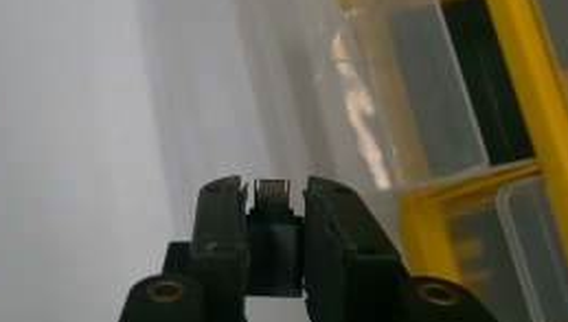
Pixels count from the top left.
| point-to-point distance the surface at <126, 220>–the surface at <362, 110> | 15 centimeters |
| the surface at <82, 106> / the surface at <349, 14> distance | 17 centimeters |
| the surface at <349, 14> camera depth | 31 centimeters |
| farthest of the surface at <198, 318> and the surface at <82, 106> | the surface at <82, 106> |
